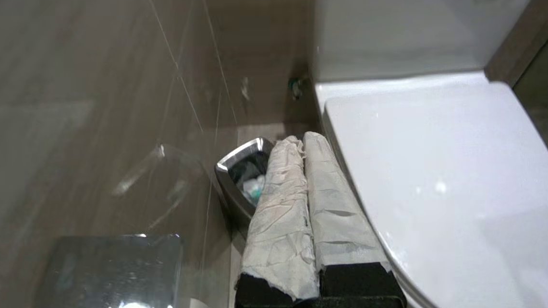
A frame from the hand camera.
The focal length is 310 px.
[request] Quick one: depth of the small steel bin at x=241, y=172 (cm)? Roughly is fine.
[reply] 89 cm
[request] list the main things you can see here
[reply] toilet, small bin, tiled wall, taped gripper fingers, dark glossy panel
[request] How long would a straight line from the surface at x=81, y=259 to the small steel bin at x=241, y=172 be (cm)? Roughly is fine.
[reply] 64 cm
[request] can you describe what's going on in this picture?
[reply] it's a view down into a bathroom, with a white toilet with its lid closed on the right and a small bin tucked beside it. the walls are covered in shiny brownish-grey tiles. a gripper with two fingers wrapped in pale tape reaches in from the bottom.
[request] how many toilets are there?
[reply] there's just one toilet.
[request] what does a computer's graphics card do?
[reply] it handles the work of drawing images and video so they can be shown on the screen.
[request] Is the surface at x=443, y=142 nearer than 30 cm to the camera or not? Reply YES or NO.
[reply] NO
